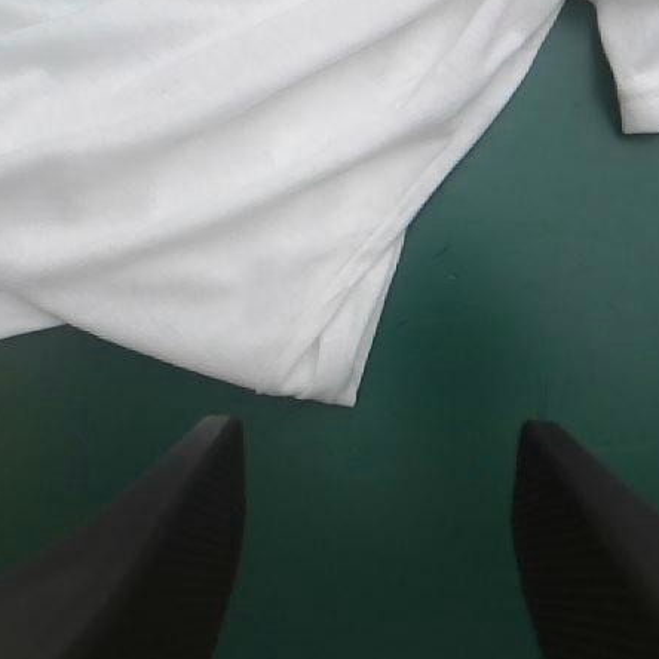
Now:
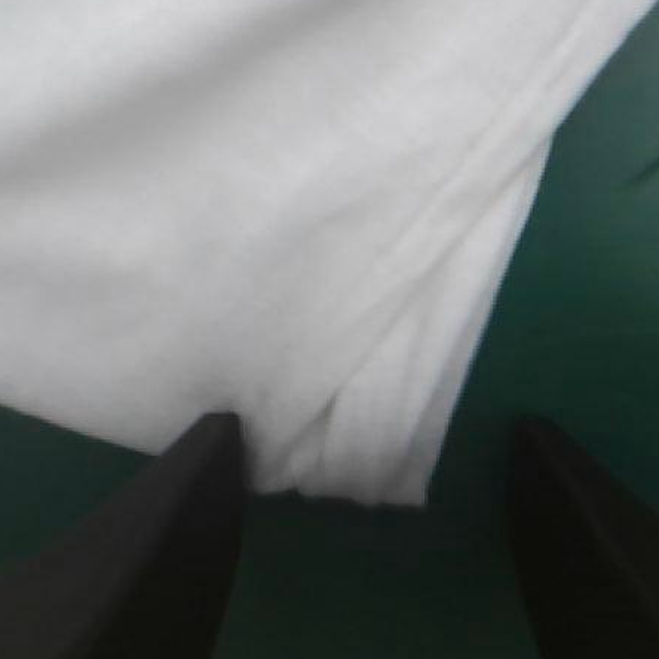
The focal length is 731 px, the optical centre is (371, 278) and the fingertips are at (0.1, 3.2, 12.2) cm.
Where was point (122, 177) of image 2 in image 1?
[229, 245]
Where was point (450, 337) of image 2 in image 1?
[366, 314]
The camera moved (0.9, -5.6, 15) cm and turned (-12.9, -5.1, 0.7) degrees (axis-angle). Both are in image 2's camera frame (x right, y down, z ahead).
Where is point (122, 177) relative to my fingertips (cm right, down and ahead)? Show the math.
Match in image 1: (229, 245)
Lens distortion: small
Without the rotation = (229, 245) rotated by (12.9, 5.1, -0.7) degrees = (291, 78)
Parallax in x = 291 - 122 = 169 px
Pixels from centre = 291 - 371 = -80 px
Depth = (focal length * move right - pixels from centre * move ahead) / parallax = (731 * 0.9 - (-80) * 15) / 169 = (657.9 - (-1200)) / 169 = 1857.9 / 169 = 11.0 cm
Right of the camera = (x - centre x) * depth / focal length = (122 - 371) * 11.0 / 731 = -3.7 cm
Down from the camera = (y - centre y) * depth / focal length = (177 - 278) * 11.0 / 731 = -1.5 cm
From the fingertips = (right, down, depth) - fingertips = (-3.7, -1.5, 11.0) - (0.1, 3.2, 12.2) = (-3.8, -4.7, -1.2) cm
Between the fingers? no
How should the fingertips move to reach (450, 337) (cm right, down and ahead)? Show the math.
Match in image 1: (366, 314)
Lens distortion: small
Without the rotation = (366, 314) rotated by (12.9, 5.1, -0.7) degrees = (431, 147)
Parallax in y = 147 - 337 = -190 px
Pixels from centre = 147 - 278 = -131 px
Depth = (focal length * move down - pixels from centre * move ahead) / parallax = (731 * (-5.6) - (-131) * 15) / (-190) = (-4093.6 - (-1965)) / (-190) = -2128.6 / (-190) = 11.2 cm
Right of the camera = (x - centre x) * depth / focal length = (450 - 371) * 11.2 / 731 = 1.2 cm
Down from the camera = (y - centre y) * depth / focal length = (337 - 278) * 11.2 / 731 = 0.9 cm
From the fingertips = (right, down, depth) - fingertips = (1.2, 0.9, 11.2) - (0.1, 3.2, 12.2) = (1.1, -2.3, -1.0) cm
Between the fingers? no
